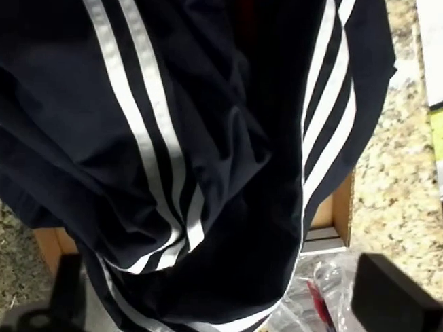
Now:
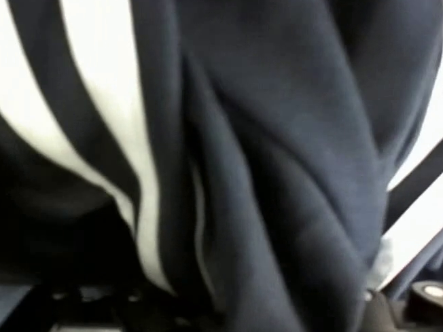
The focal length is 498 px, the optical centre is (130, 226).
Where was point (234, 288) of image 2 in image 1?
moved
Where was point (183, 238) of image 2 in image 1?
moved
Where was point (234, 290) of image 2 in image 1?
moved
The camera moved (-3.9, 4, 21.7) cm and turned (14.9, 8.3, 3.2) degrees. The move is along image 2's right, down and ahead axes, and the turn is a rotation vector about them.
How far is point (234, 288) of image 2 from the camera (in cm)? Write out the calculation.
Same point in image 1: it moved, so can't triangulate
Depth by eye ≈ 8.8 cm
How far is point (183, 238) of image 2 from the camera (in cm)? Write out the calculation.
Same point in image 1: it moved, so can't triangulate
Depth by eye ≈ 10.0 cm
